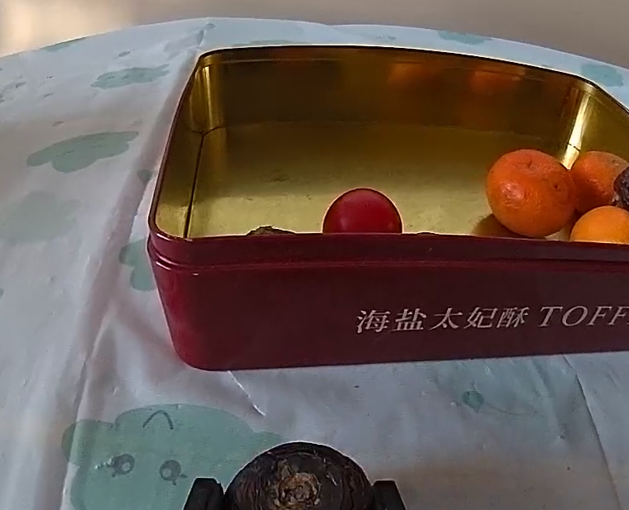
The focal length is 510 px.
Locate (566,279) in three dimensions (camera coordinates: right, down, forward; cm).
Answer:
(7.8, 0.5, 14.5)

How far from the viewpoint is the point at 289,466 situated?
4.26 inches

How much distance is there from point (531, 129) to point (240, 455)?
0.894 ft

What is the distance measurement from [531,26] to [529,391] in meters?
0.59

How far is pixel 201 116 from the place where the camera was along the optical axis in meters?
0.26

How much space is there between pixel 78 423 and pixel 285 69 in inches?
8.30

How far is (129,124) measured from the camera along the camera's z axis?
0.990 feet

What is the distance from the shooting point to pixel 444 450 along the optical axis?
13.9cm

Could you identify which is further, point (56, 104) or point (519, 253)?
point (56, 104)

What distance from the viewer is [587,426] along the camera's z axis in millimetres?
146

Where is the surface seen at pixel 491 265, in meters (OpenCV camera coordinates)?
(0.050, 0.002, 0.139)

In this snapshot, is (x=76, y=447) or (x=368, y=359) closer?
(x=76, y=447)

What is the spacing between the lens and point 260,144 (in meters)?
0.28

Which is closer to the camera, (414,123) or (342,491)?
(342,491)

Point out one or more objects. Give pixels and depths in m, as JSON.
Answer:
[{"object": "small red fruit", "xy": [362, 213], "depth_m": 0.182}, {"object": "dark red toffee tin", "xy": [455, 306], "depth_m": 0.149}]

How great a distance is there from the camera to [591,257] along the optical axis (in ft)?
0.46

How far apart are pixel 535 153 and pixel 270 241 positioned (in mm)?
145

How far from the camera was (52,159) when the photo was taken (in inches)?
10.73
